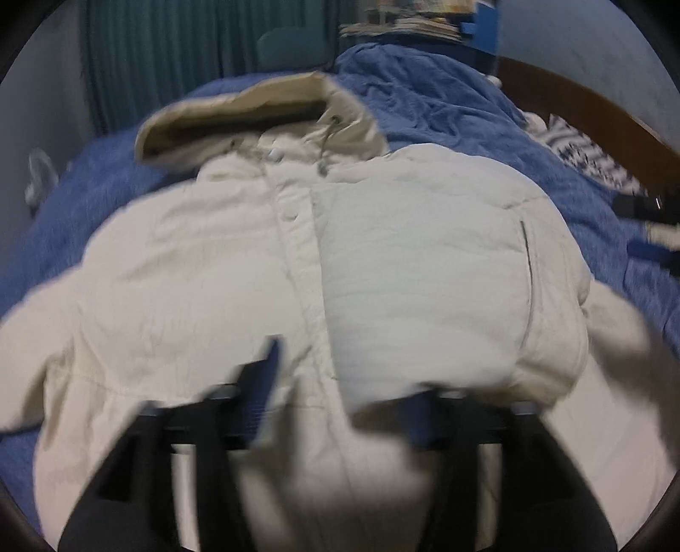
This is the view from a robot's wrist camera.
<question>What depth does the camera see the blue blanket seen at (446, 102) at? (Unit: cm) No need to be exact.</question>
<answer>55</answer>
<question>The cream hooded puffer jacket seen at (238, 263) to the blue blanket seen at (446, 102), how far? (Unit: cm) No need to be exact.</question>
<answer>69</answer>
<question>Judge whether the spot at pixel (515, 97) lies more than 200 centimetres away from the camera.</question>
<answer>No.</answer>
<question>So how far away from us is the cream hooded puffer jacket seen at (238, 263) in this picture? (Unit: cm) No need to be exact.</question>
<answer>20</answer>
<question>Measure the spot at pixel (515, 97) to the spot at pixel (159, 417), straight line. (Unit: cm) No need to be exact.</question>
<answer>146</answer>
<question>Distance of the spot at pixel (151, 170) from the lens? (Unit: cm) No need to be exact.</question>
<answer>35</answer>
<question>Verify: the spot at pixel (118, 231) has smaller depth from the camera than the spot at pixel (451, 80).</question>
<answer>Yes.</answer>
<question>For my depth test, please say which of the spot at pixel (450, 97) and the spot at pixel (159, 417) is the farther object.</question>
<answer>spot at pixel (450, 97)</answer>
